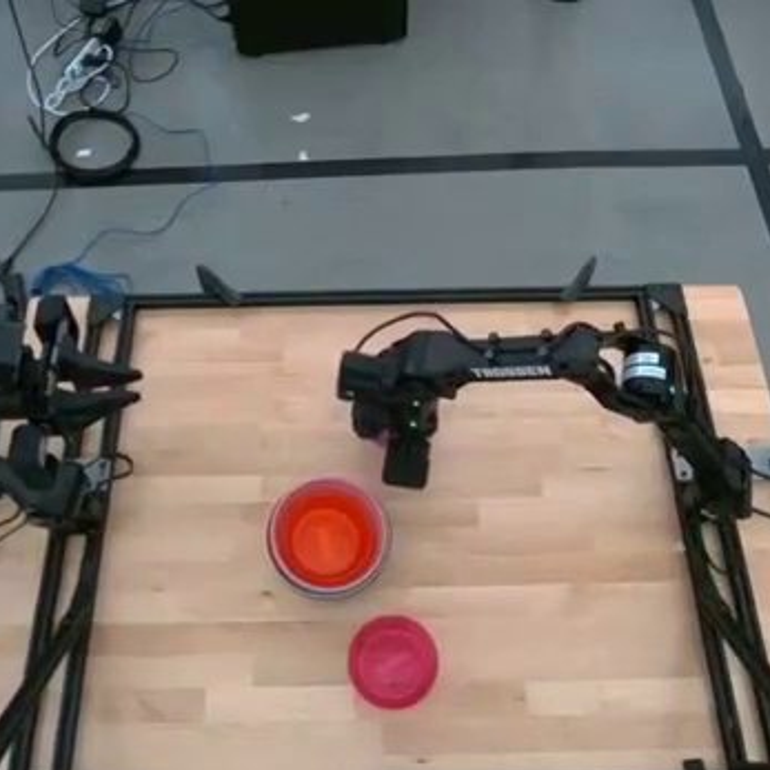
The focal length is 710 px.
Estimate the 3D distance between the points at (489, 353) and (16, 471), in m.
0.484
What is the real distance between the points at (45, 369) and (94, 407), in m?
0.061
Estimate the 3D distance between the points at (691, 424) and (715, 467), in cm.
10.7
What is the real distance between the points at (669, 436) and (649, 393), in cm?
12.3
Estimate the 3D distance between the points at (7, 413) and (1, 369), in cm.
6.6
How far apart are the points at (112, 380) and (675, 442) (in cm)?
63.8
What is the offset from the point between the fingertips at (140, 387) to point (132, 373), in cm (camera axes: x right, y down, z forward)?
-0.9, -1.3, 0.0
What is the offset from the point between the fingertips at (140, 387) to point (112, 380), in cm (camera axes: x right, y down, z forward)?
-3.2, -0.7, 1.1
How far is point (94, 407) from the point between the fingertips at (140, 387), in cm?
4.6
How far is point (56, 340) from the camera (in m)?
0.685
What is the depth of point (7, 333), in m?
0.595
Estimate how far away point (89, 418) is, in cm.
66.0
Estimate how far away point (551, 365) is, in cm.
75.0
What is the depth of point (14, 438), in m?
0.600
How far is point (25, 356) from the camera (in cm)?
64.4
